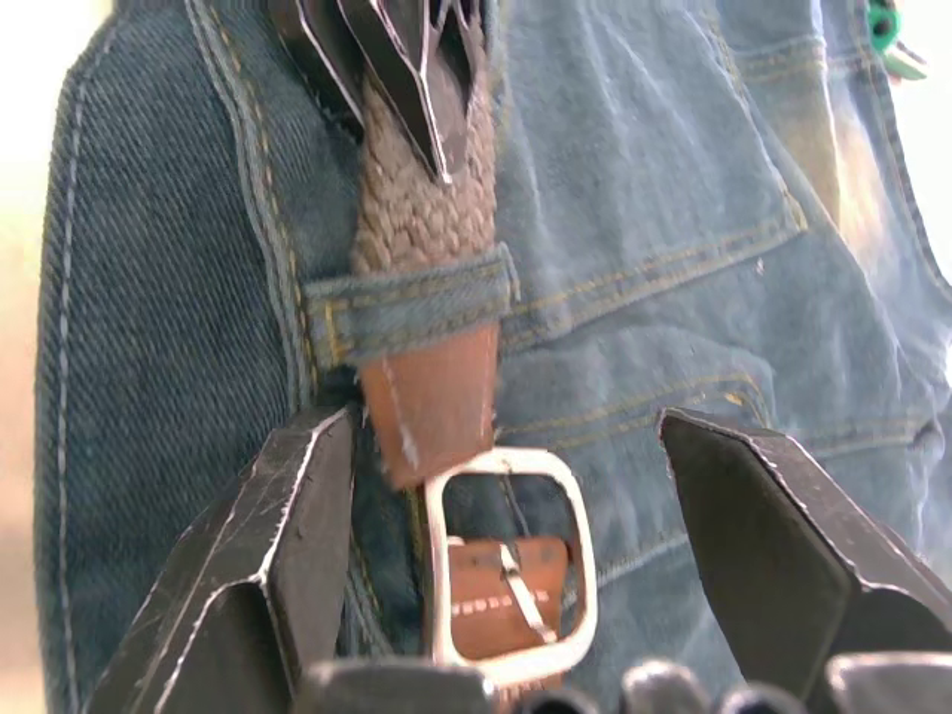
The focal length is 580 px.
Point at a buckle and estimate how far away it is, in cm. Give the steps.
Pixel: (557, 655)
Endpoints: (507, 448), (515, 684)
Size in the image = sqrt((515 - 507)^2 + (684 - 448)^2) = 236 px
Physical size ≈ 4.5 cm
Depth = focal length * physical size / size in the image = 580 * 4.5 / 236 = 11.1 cm
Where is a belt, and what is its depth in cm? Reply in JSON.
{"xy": [414, 55], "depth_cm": 9.6}
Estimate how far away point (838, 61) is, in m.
0.319
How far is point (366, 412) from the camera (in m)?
0.106
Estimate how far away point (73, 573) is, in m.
0.083
